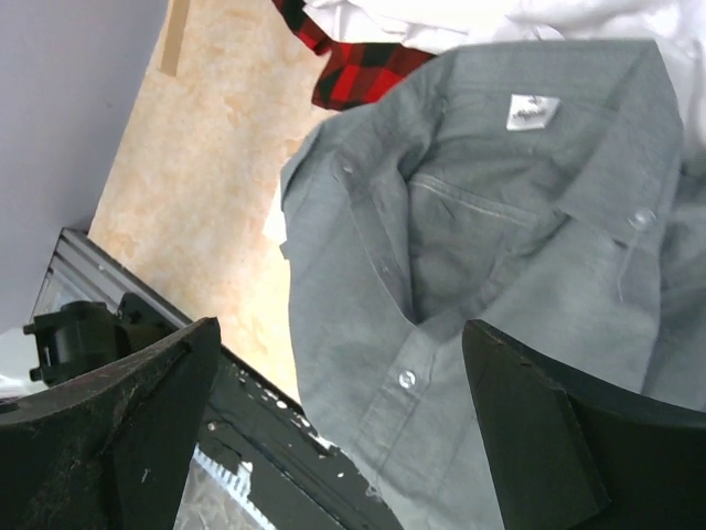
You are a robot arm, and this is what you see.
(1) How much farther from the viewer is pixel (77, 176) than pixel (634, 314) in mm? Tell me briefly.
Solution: Close to 436mm.
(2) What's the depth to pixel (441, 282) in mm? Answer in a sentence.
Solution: I'd say 320mm.
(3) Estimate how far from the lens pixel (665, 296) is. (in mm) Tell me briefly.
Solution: 273mm, roughly.
